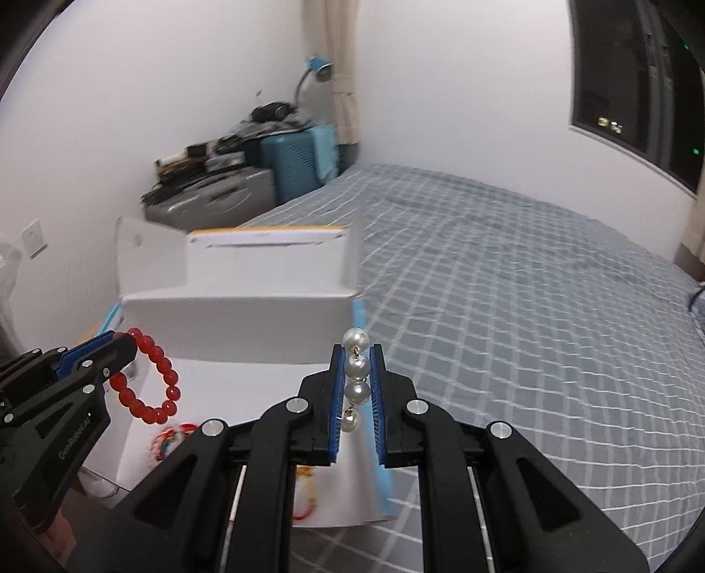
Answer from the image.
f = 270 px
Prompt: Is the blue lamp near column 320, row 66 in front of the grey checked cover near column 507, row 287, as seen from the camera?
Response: nope

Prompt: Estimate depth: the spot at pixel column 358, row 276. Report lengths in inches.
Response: 12 inches

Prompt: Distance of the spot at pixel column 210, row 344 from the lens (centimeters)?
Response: 33 centimeters

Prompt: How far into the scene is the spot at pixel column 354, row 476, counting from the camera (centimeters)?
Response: 24 centimeters

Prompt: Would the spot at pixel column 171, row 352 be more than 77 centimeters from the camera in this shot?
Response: nope

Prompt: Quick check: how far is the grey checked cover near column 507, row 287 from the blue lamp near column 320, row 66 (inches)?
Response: 45 inches

